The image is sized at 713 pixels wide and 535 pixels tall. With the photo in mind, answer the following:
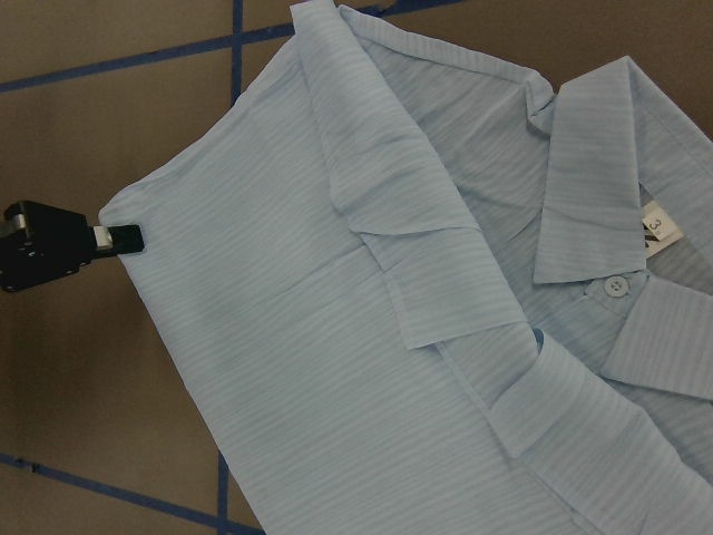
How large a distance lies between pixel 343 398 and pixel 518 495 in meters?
0.128

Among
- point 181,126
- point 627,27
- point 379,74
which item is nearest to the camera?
point 627,27

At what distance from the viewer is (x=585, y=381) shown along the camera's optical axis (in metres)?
0.291

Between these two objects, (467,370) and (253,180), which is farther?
(253,180)

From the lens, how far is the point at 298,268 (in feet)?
1.252

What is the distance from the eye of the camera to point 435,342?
0.338 metres

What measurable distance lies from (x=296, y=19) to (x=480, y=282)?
0.758 ft

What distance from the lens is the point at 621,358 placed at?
294mm

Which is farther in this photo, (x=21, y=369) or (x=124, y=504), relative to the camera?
(x=21, y=369)

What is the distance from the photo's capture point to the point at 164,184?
1.420ft

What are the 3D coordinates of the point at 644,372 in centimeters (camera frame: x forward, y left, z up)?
(28.9, -16.1, -6.0)

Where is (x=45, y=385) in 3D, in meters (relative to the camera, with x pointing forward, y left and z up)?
(0.501, 0.305, -0.116)

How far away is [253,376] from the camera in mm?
393

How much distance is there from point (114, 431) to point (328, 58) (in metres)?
0.368

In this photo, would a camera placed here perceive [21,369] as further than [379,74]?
Yes

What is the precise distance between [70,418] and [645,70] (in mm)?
539

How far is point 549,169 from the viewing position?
0.313 metres

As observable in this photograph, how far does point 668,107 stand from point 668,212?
5.9 cm

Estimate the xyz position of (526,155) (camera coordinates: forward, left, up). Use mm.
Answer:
(319, -104, 68)

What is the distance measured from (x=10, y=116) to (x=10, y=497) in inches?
15.37

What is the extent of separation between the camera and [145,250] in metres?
0.433

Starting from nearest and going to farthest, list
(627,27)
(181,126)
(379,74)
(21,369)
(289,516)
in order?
(627,27) → (379,74) → (289,516) → (181,126) → (21,369)

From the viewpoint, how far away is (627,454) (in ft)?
0.923
